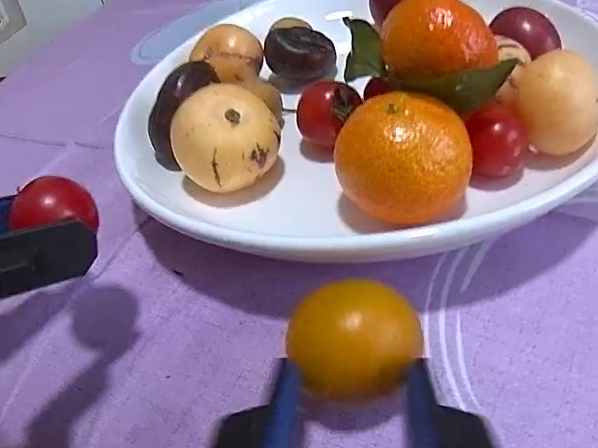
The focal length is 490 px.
The distance between the camera and the small orange fruit @ [404, 152] comes out to 15 cm.
The width across the small orange fruit @ [404, 152] works out to 5 cm.
